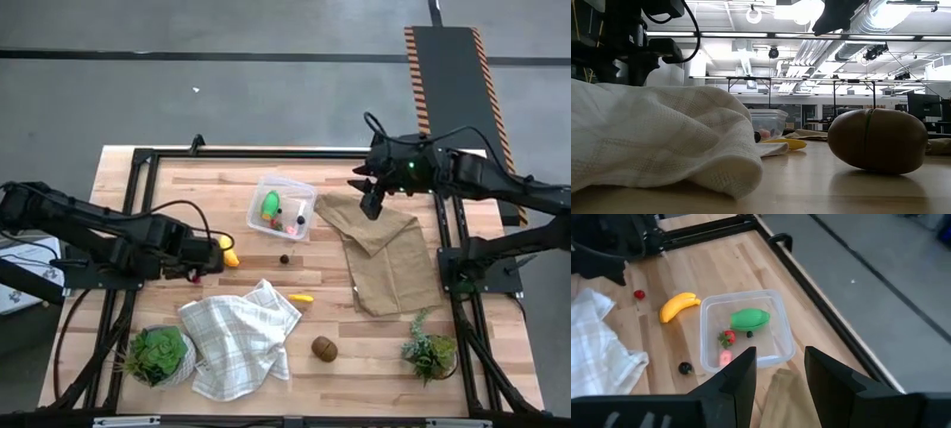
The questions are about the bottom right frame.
The along-axis distance from the fingertips to the tupperware at (778, 343) works out to 29.0 cm.
The along-axis distance from the fingertips to the dark berry at (685, 368) works out to 22.3 cm.
Relative to where the gripper currently aims, the dark berry at (685, 368) lies 16.7 cm left and 16.3 cm down.
